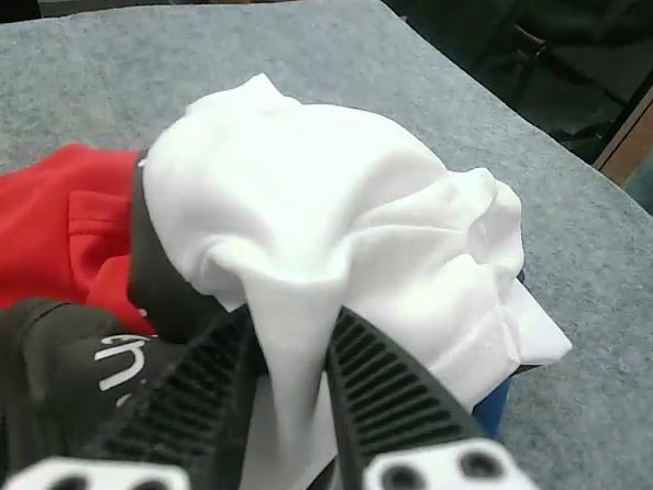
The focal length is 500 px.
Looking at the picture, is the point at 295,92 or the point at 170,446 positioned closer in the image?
the point at 170,446

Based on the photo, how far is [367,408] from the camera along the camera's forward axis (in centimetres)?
9.3

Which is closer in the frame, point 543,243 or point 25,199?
point 25,199

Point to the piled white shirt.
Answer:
(336,204)

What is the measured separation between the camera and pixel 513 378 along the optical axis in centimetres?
25.9

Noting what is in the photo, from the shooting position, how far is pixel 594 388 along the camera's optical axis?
0.871ft

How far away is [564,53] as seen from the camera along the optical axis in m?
1.451

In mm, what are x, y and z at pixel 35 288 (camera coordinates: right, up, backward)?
(-116, -17, -199)

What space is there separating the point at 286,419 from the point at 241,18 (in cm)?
40.5

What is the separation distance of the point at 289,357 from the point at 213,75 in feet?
1.033

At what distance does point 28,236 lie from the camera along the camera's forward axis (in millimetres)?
198

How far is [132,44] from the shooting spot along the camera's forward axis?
386 millimetres

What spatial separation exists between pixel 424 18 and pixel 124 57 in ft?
4.705

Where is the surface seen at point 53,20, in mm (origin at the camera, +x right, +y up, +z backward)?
(-214, 176, -388)

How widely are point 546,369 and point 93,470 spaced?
24.8 centimetres

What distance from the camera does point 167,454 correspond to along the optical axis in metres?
0.082

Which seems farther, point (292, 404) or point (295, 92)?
point (295, 92)

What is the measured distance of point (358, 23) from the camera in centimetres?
48.1
